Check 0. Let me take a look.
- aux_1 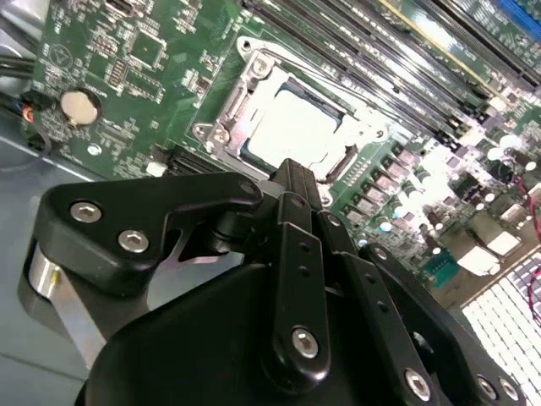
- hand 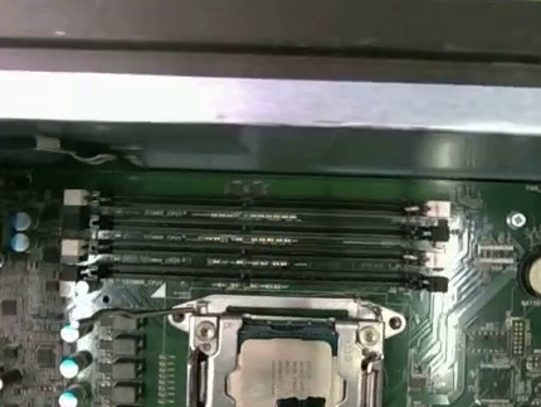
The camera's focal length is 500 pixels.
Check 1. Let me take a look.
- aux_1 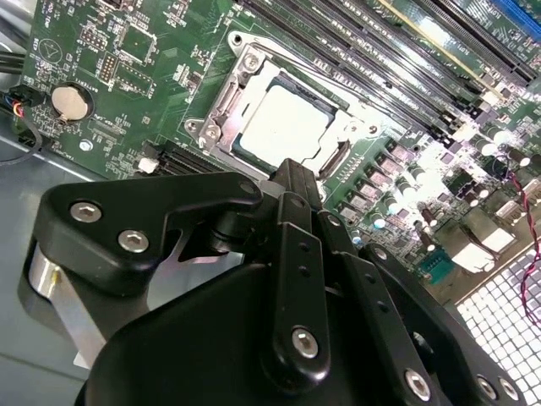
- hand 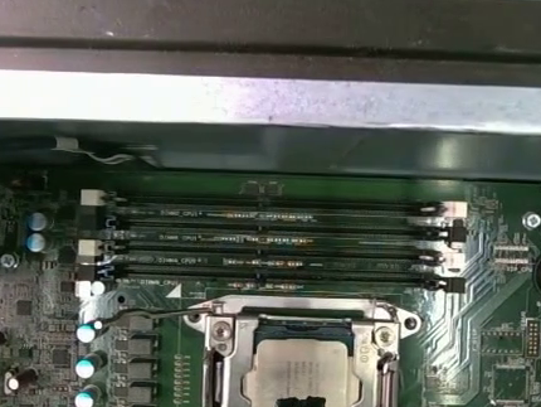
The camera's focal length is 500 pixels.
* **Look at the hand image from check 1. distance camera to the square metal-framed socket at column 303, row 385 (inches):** 8.2
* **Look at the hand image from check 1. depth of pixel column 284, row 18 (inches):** 2.7
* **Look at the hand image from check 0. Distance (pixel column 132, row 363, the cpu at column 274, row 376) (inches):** 2.4
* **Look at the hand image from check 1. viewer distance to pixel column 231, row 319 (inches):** 8.3
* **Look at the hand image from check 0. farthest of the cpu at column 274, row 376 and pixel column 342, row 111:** cpu at column 274, row 376
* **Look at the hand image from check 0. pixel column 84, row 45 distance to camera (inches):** 2.7
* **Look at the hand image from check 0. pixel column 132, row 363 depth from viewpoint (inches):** 8.3
